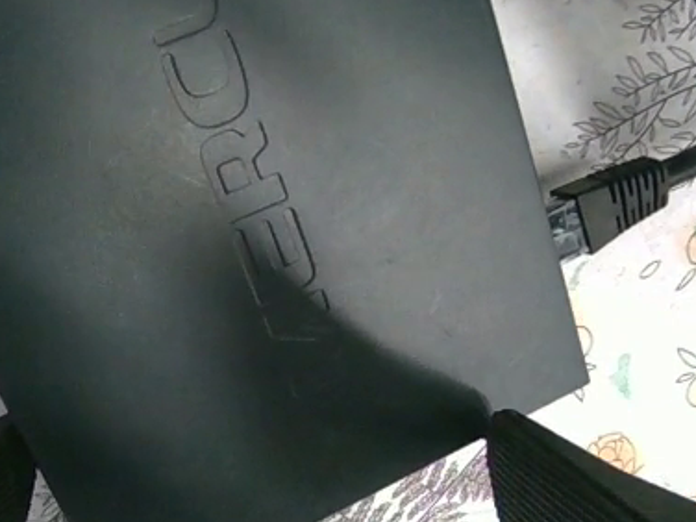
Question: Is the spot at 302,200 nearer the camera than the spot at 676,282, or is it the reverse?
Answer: spot at 302,200

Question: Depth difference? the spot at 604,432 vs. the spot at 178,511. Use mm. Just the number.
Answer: 68

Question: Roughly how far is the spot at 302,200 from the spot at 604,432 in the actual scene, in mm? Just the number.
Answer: 110

